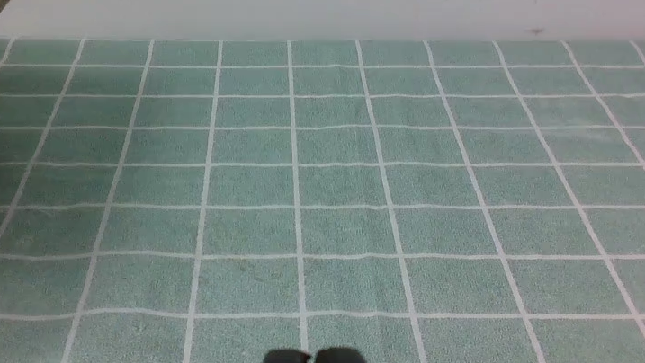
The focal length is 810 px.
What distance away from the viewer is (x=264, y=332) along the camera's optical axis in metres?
0.338

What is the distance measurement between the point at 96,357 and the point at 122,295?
0.123ft

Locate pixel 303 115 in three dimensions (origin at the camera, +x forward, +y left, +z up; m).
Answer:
(0.499, 0.012, 0.040)

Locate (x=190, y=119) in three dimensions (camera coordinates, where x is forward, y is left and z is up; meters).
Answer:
(0.488, 0.080, 0.037)

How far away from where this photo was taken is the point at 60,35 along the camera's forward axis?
0.588 meters

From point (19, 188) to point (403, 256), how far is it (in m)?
0.201

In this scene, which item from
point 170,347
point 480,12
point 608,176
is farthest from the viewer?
point 480,12

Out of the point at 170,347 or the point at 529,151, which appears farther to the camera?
the point at 529,151

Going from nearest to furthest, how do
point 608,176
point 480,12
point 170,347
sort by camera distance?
point 170,347 < point 608,176 < point 480,12

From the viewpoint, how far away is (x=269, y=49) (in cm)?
57.3

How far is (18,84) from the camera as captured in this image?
0.516 metres

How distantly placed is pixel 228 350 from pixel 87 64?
0.945 feet

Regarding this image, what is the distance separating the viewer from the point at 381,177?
44.7 centimetres

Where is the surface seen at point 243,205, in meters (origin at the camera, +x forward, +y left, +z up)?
(0.416, 0.041, -0.012)

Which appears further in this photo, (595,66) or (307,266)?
(595,66)

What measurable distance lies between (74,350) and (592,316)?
0.220 m

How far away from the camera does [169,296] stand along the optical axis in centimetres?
35.3

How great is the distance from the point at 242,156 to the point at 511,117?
6.68 inches

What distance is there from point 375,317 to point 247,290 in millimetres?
57

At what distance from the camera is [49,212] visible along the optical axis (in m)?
0.400

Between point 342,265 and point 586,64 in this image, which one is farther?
point 586,64

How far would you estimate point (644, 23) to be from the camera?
61.8 cm

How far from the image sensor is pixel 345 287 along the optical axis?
36.6 centimetres
